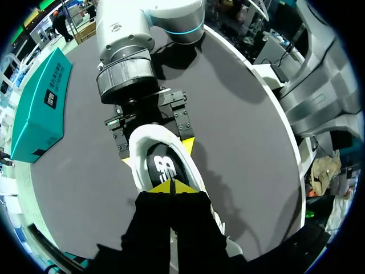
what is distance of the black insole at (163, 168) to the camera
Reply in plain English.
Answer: In camera coordinates, the black insole at (163, 168) has a depth of 18.5 centimeters.
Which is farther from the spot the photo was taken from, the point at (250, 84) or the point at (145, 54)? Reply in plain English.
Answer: In this photo, of the point at (250, 84) and the point at (145, 54), the more distant one is the point at (250, 84).
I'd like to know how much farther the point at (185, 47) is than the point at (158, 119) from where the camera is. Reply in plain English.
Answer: Relative to the point at (158, 119), the point at (185, 47) is further back by 6.5 centimeters.
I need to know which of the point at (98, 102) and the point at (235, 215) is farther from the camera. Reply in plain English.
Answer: Comparing how far the point at (98, 102) and the point at (235, 215) are from the camera, the farther is the point at (98, 102).
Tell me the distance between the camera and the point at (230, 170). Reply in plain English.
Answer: The distance between the lens and the point at (230, 170) is 22.5 centimeters.
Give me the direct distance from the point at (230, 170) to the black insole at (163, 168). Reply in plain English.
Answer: The Euclidean distance from the point at (230, 170) to the black insole at (163, 168) measures 13.7 centimeters.
